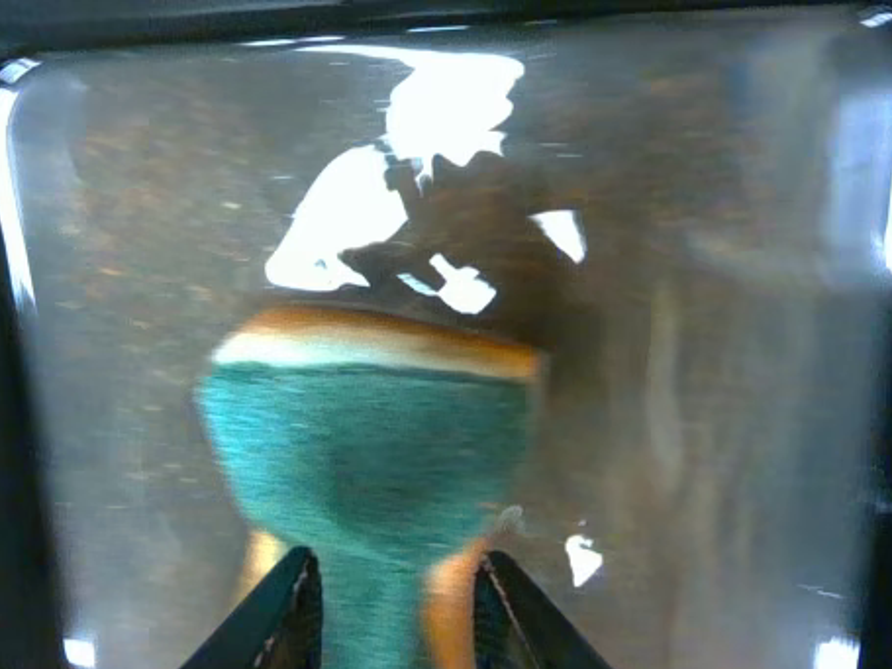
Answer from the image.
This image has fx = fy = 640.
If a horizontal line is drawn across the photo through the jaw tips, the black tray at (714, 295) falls above it.
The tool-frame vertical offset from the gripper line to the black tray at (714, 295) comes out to 3 centimetres up.
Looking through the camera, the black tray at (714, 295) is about 12 centimetres away.
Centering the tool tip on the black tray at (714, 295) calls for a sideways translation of 6 centimetres to the right.
